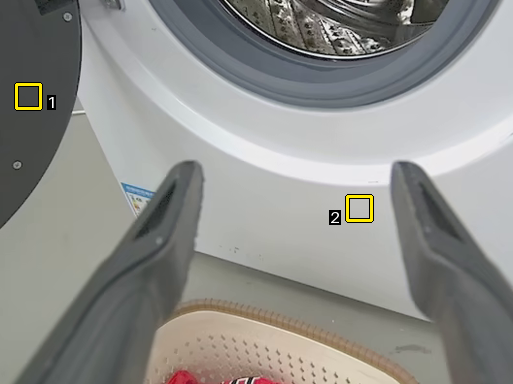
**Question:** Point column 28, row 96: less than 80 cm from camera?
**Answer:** Yep.

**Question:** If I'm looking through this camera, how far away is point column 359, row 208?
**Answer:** 50.5 cm.

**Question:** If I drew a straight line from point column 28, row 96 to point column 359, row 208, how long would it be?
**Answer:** 34.6 cm.

